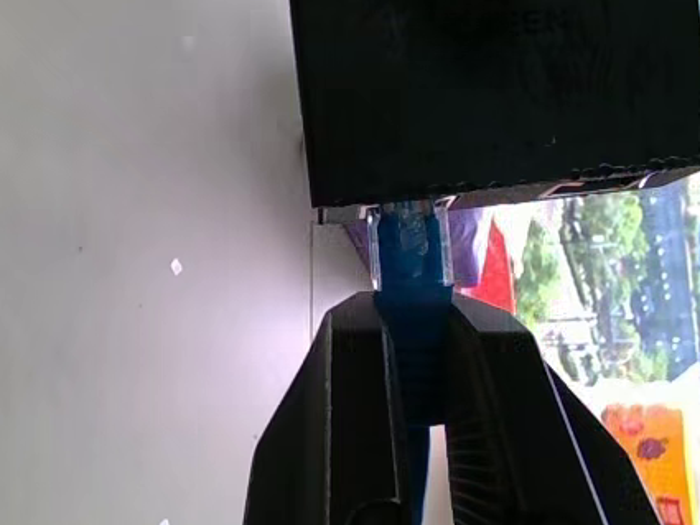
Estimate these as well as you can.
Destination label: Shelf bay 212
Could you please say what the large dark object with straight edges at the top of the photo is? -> A black box
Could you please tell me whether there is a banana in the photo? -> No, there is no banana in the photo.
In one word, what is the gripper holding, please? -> Cable
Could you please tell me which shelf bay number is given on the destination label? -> The destination label gives shelf bay 212.
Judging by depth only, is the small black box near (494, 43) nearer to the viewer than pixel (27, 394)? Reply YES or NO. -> YES
